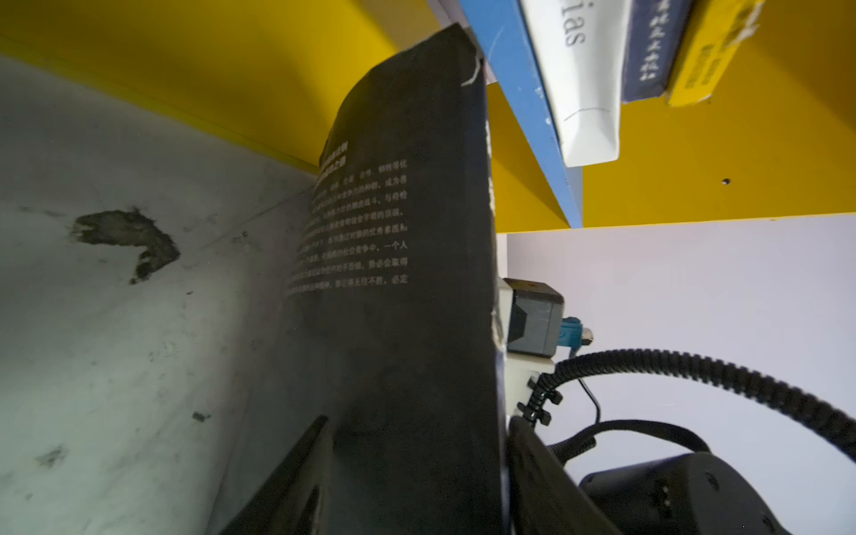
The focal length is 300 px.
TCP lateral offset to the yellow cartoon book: Right 2.9 inches
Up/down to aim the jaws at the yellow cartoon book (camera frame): Up
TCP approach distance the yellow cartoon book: 1.0 inches
